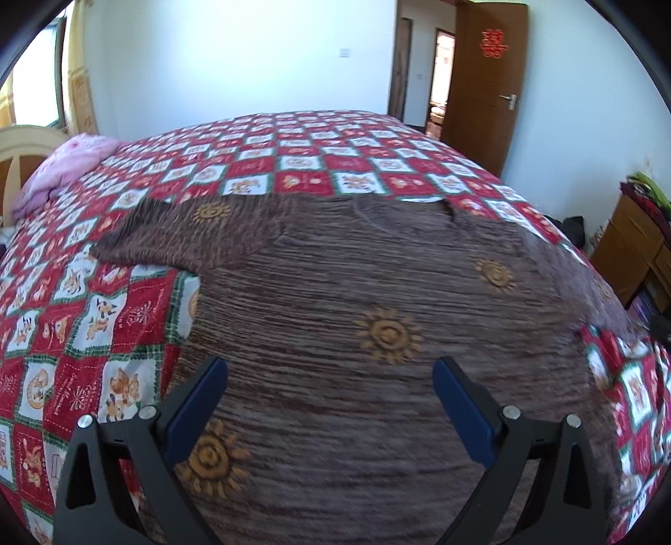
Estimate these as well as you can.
Locate a brown knit sweater with one point.
x=377, y=293
